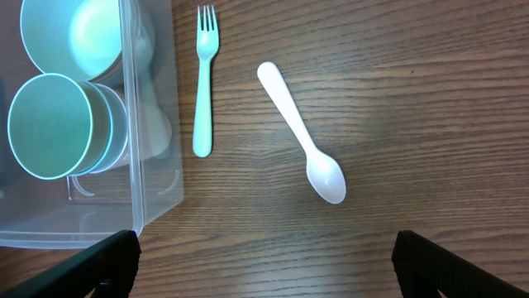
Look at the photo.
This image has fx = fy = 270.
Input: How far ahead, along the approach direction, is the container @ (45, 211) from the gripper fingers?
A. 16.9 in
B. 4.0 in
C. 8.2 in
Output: C
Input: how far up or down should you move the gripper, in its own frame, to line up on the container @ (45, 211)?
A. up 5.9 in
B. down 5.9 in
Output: B
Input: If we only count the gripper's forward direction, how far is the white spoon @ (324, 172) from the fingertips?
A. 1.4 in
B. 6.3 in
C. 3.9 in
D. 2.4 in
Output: B
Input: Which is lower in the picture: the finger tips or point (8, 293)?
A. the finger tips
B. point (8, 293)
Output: B
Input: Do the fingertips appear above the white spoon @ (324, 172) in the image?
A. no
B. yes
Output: A
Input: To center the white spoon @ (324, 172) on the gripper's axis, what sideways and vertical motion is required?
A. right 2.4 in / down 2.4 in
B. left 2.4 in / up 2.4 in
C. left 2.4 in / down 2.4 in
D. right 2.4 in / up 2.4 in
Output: A
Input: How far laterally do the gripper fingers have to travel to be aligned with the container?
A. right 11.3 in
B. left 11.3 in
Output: B
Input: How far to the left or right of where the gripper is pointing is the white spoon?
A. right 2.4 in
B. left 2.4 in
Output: A
